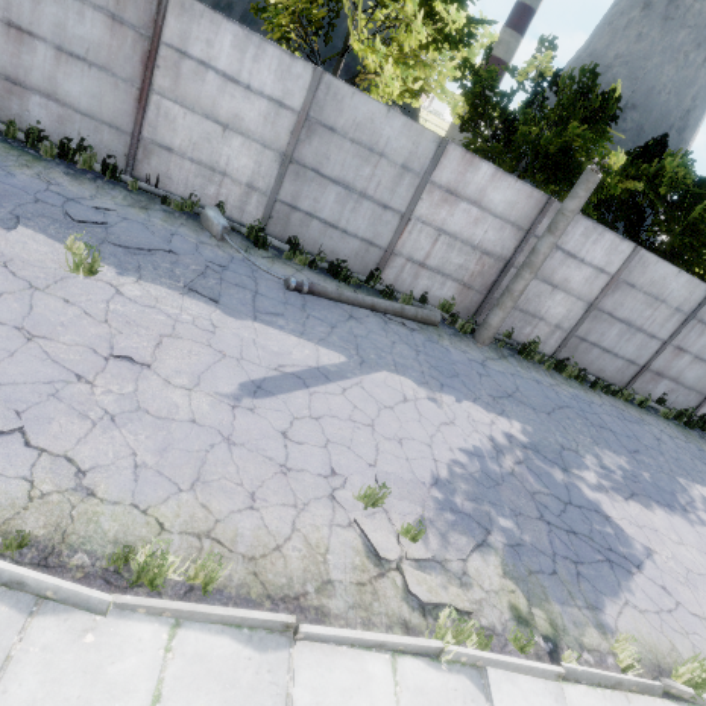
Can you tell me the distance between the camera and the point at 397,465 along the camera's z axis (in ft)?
22.5

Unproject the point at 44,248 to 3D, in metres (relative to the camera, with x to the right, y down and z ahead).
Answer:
(-4.52, -1.52, 7.46)

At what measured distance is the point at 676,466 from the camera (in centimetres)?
1150

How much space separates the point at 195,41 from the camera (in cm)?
994

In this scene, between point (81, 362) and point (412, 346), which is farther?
point (412, 346)

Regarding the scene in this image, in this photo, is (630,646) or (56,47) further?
(56,47)

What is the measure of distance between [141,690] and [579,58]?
97.0 m

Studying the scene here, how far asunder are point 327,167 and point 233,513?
855cm

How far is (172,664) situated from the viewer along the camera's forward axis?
3.67m

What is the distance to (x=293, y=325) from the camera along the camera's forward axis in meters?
8.92

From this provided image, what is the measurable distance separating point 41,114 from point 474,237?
978cm

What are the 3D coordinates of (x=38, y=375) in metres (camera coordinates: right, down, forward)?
(-3.42, 0.26, 5.47)

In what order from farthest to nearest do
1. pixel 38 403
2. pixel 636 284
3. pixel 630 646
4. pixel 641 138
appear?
pixel 641 138 → pixel 636 284 → pixel 630 646 → pixel 38 403

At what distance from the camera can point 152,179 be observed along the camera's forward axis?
11245 millimetres

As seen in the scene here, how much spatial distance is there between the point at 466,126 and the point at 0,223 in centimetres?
1382

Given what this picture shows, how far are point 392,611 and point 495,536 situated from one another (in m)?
2.26

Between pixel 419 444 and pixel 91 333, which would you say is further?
pixel 419 444

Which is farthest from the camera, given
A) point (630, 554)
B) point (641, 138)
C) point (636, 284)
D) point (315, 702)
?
point (641, 138)

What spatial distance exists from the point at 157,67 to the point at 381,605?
10.6m

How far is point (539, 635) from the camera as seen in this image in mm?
5375

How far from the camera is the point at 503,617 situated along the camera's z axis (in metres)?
5.38

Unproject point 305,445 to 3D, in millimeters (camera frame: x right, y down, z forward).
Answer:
(-605, 1231, 6375)

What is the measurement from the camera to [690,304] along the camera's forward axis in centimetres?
1336
